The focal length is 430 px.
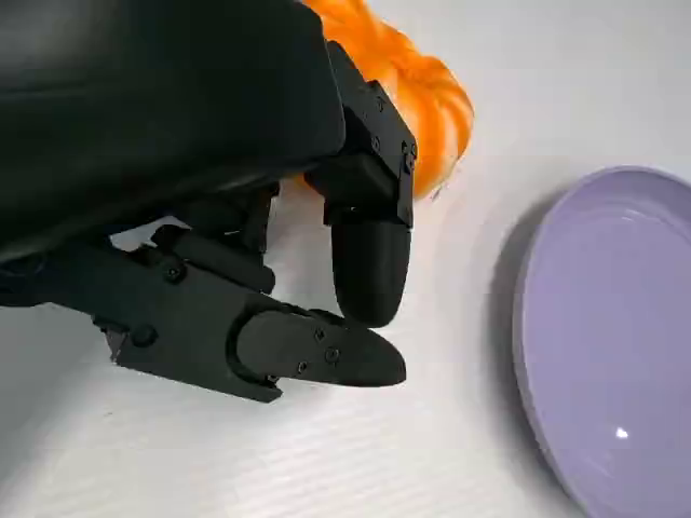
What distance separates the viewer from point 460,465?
0.630 feet

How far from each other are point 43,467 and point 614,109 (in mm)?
350

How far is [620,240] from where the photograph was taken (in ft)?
0.806

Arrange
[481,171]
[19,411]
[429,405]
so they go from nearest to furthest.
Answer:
1. [19,411]
2. [429,405]
3. [481,171]

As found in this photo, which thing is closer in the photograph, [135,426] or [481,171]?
[135,426]

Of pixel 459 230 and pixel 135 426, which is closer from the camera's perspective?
pixel 135 426

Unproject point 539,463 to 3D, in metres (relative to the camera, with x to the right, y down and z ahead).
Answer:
(0.091, 0.099, 0.205)

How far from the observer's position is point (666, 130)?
0.938 ft

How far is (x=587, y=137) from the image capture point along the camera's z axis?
260mm

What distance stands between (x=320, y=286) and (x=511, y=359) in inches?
4.06

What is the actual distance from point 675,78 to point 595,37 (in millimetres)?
74

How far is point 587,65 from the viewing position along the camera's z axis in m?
0.272

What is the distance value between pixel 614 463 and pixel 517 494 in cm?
5.6

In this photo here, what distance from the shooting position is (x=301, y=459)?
0.563 ft

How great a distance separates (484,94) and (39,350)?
0.795 feet

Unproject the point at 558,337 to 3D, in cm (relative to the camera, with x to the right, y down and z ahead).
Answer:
(10.7, 4.0, 21.8)

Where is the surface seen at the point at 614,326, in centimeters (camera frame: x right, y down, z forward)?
(14.5, 3.6, 23.2)

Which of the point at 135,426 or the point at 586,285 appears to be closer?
the point at 135,426

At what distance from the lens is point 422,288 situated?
0.666 ft

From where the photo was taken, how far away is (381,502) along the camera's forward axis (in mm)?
178

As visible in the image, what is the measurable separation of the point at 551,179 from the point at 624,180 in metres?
0.040

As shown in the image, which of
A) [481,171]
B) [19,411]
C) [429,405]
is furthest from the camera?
[481,171]

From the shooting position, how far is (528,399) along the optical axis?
0.610 ft
